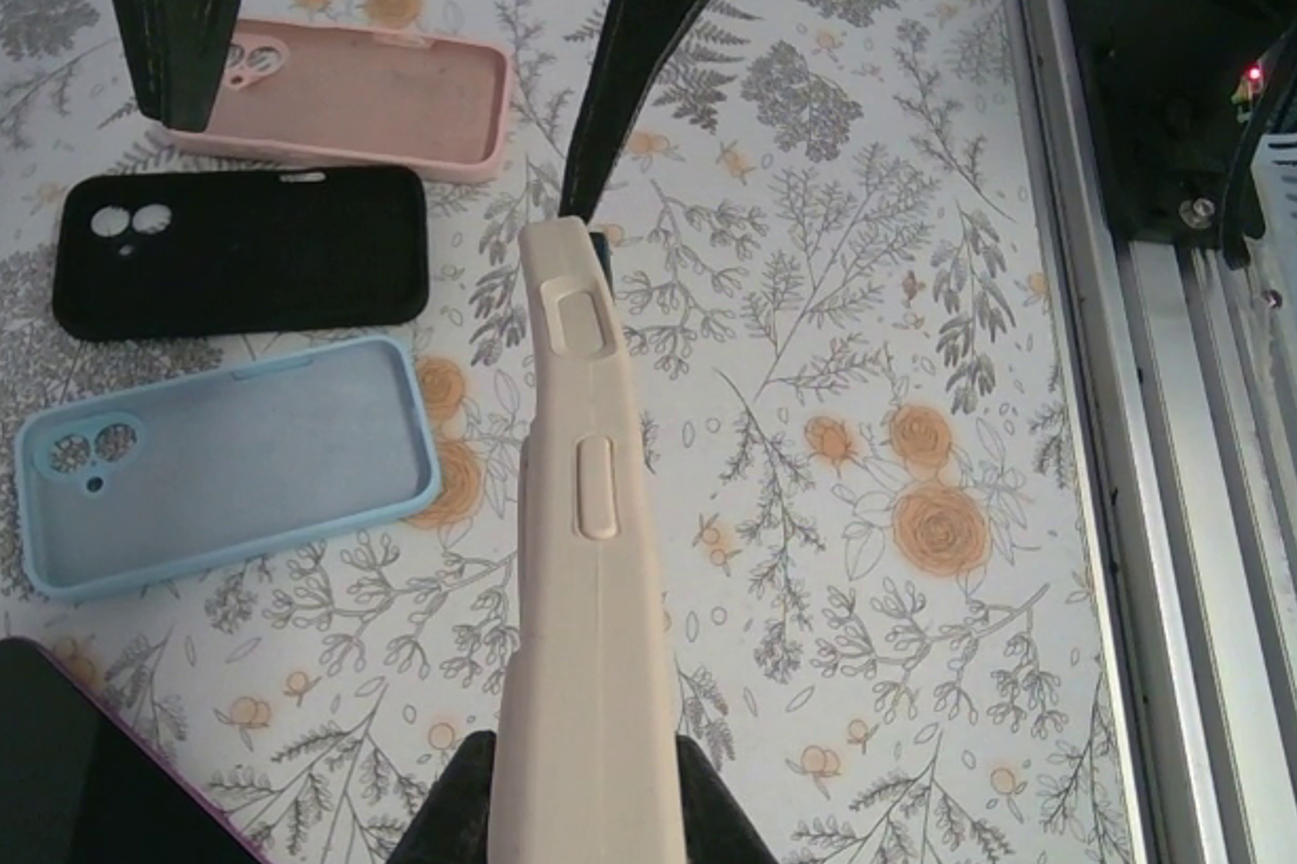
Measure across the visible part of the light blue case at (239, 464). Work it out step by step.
Real span ~ 15.5 cm
Edge pixels: (19, 514), (427, 423)
Apparent span = sqrt((427 - 19)**2 + (514 - 423)**2) = 418 px
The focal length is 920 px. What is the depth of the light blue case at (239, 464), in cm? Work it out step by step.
Depth = focal length * real span / apparent span = 920 * 15.5 / 418 = 34.1 cm
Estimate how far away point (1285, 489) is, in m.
0.380
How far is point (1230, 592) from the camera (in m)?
0.361
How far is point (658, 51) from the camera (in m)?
0.150
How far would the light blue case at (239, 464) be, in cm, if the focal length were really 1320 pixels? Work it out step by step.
Depth = focal length * real span / apparent span = 1320 * 15.5 / 418 = 48.9 cm
